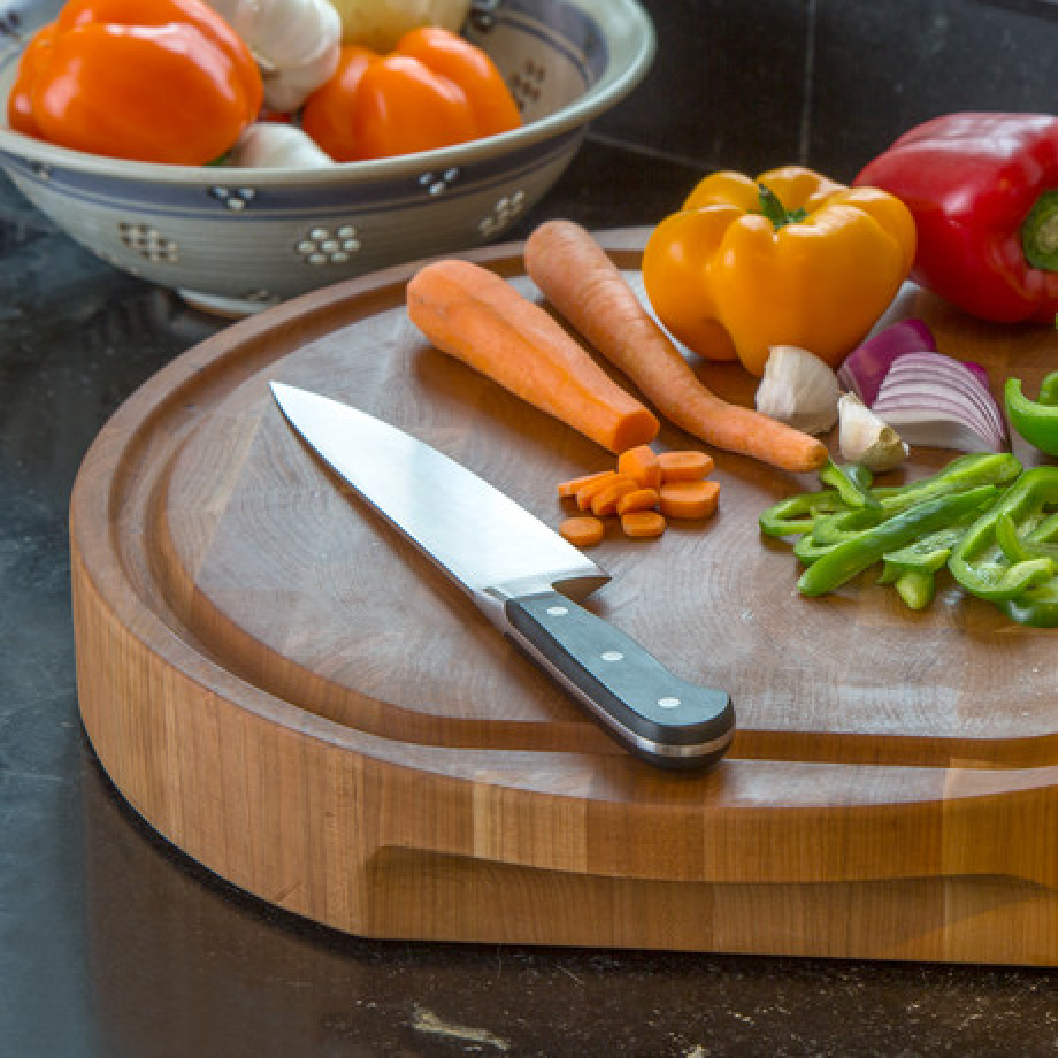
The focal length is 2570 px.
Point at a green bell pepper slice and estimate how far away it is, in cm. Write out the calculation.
Location: (891, 537)
Opposite edges: (799, 585), (994, 486)
Size in the image = √((994 − 799)² + (585 − 486)²) = 219 px
Actual size ≈ 8.4 cm
Distance = focal length × actual size / size in the image = 2570 × 8.4 / 219 = 98.6 cm
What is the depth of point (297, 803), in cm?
90.4
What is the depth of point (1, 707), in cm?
104.1
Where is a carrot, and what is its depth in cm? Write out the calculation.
Location: (652, 350)
Opposite edges: (527, 240), (801, 472)
Size in the image = √((801 − 527)² + (472 − 240)²) = 359 px
Actual size ≈ 15.9 cm
Distance = focal length × actual size / size in the image = 2570 × 15.9 / 359 = 113.8 cm
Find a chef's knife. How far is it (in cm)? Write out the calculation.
Location: (516, 580)
Opposite edges: (272, 382), (718, 760)
Size in the image = √((718 − 272)² + (760 − 382)²) = 585 px
Actual size ≈ 22.2 cm
Distance = focal length × actual size / size in the image = 2570 × 22.2 / 585 = 97.5 cm
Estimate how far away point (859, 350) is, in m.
1.109
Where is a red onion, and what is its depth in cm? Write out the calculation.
Location: (939, 403)
Opposite edges: (884, 380), (1006, 435)
Size in the image = √((1006 − 884)² + (435 − 380)²) = 134 px
Actual size ≈ 5.5 cm
Distance = focal length × actual size / size in the image = 2570 × 5.5 / 134 = 105.5 cm
